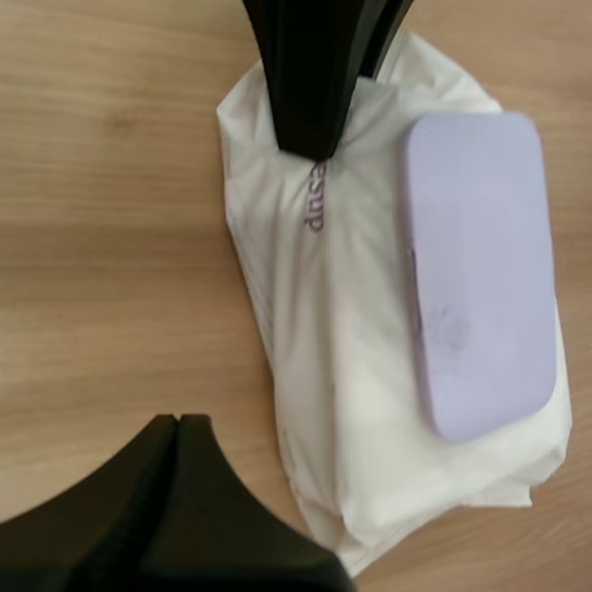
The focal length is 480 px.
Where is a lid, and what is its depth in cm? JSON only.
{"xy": [481, 271], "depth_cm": 17.0}
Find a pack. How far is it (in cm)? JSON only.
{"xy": [357, 332], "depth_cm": 16.5}
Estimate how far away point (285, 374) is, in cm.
19.4
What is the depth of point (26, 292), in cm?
18.8
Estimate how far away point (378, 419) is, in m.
0.165
